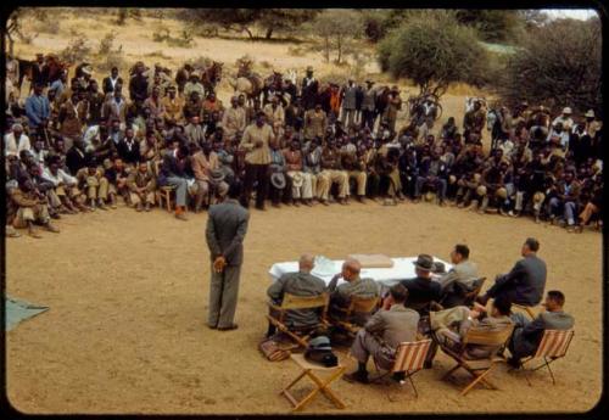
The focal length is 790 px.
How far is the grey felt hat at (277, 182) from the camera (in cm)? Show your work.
Edge pixels: (279, 172), (279, 189)
Real span ~ 36.6 cm
Span in the image = 189 - 172 = 17 px
Distance = focal length * real span / span in the image = 790 * 36.6 / 17 = 1700.8 cm
